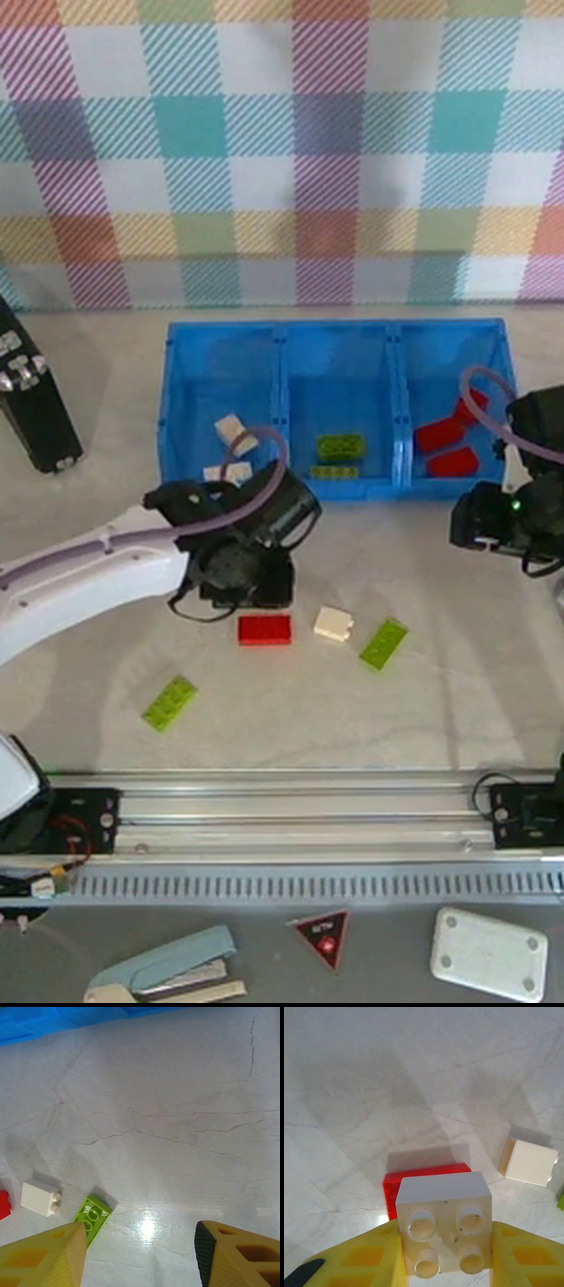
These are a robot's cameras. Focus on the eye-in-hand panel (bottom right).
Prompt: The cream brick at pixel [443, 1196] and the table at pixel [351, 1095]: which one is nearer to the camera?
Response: the cream brick

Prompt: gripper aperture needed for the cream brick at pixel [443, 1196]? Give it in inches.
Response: 1.2 in

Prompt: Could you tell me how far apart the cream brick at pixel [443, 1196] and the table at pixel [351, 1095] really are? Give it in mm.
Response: 123 mm

